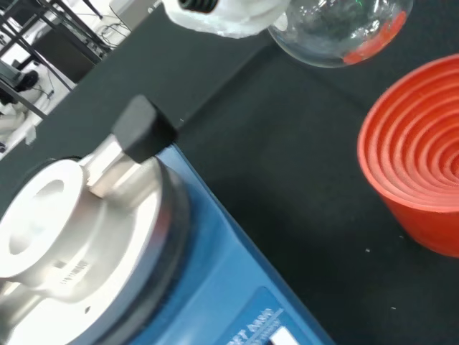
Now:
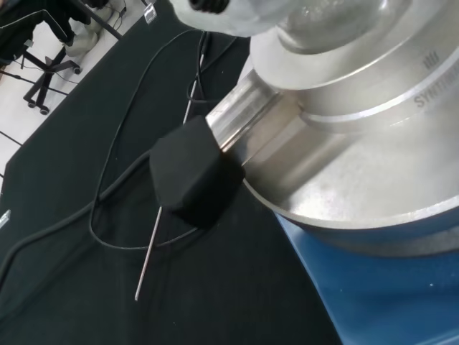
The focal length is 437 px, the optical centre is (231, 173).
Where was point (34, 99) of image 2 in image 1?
out of view
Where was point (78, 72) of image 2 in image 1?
[2, 150]
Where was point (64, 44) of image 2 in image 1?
out of view
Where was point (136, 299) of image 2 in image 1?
out of view
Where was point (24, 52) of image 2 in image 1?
out of view
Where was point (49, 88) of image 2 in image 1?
out of view
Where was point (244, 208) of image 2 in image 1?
hidden
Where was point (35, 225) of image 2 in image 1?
out of view
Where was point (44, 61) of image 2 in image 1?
out of view
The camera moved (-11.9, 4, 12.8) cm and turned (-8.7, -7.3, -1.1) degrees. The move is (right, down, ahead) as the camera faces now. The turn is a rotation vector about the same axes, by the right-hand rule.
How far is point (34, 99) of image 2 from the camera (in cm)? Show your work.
Match in image 1: out of view, so can't triangulate
Depth ≈ 320.5 cm
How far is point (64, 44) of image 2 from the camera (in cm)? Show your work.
Match in image 1: out of view, so can't triangulate
Depth ≈ 307.8 cm
